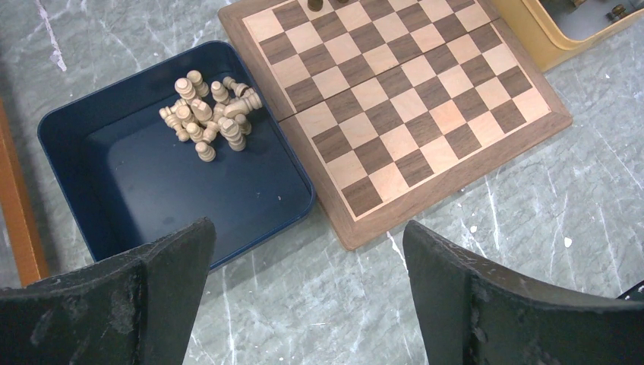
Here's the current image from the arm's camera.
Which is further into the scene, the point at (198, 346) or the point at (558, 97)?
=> the point at (558, 97)
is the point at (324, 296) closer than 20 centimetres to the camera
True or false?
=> false
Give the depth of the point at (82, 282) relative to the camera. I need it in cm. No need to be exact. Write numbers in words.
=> eight centimetres
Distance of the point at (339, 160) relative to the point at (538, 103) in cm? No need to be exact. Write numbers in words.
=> twenty-three centimetres
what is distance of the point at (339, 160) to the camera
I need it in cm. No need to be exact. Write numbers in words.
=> thirty-two centimetres
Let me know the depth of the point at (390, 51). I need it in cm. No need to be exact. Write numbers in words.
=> thirty-five centimetres
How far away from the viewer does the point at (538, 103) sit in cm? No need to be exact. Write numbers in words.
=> thirty-five centimetres
